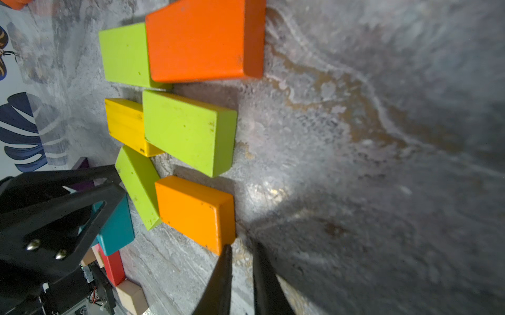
gripper axis vs the orange block at column 196, row 213: inside 20 mm?
No
